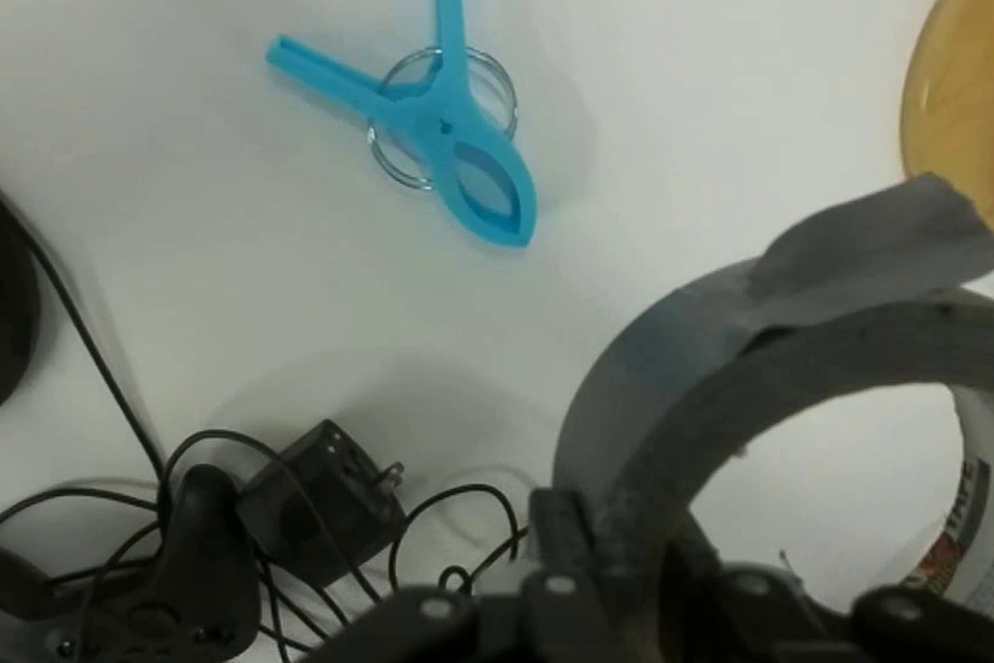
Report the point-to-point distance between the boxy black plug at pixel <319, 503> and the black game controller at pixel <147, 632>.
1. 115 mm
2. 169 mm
1
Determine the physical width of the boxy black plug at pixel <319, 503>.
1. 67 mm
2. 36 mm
1
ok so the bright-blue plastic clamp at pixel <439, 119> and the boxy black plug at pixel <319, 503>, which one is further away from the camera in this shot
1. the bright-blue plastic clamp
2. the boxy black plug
2
